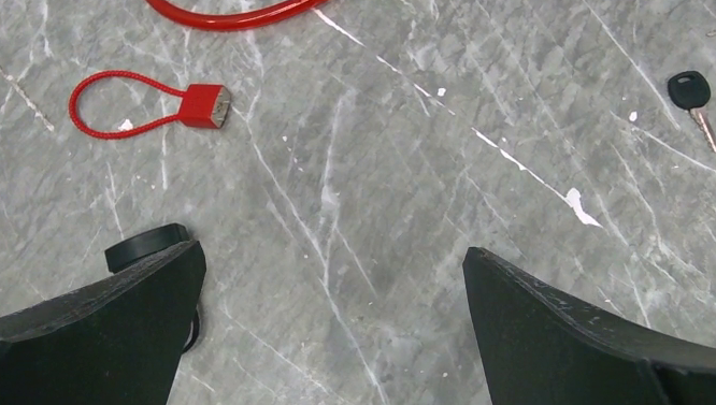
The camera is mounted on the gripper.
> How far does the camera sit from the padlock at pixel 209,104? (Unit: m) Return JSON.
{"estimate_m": 0.354}
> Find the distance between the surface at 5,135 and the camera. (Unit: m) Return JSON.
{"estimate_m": 0.388}
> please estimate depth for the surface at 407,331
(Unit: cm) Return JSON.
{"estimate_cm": 32.0}
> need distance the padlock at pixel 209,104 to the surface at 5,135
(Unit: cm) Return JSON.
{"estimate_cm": 19.1}
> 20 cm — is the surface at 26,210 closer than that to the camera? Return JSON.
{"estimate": false}
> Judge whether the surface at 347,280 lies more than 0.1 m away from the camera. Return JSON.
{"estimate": true}
